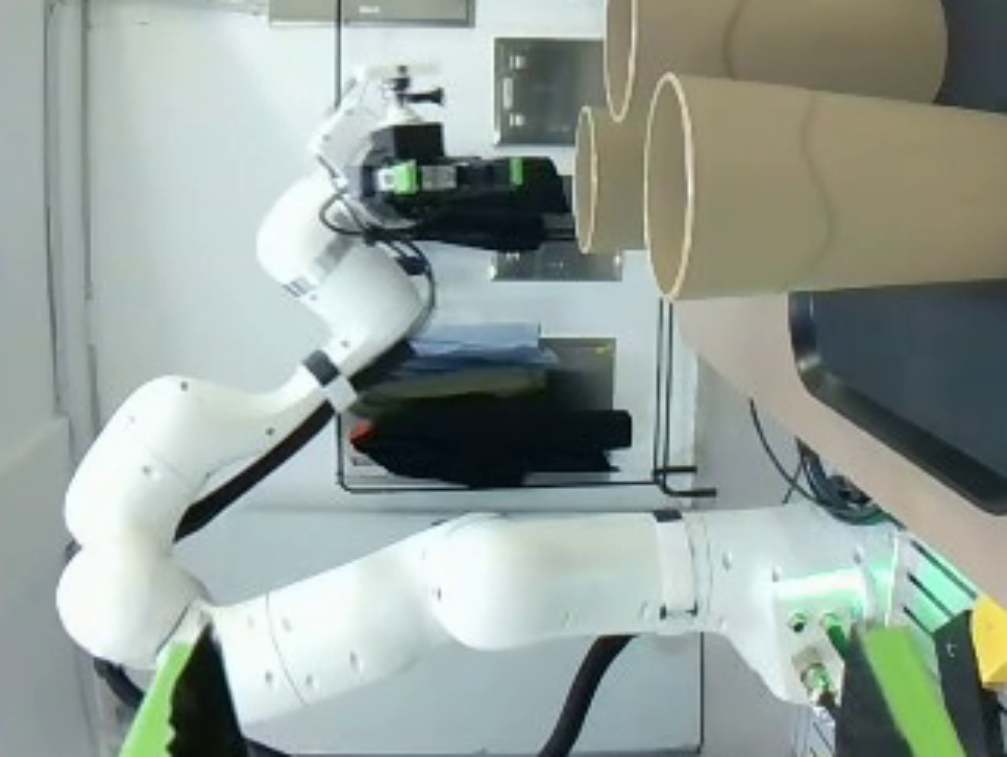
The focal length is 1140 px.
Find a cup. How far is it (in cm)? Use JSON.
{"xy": [683, 10], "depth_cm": 48.6}
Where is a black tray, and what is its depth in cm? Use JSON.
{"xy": [961, 376], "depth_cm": 50.2}
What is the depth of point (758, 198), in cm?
38.6
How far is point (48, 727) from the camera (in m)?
3.596
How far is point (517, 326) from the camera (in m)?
4.167
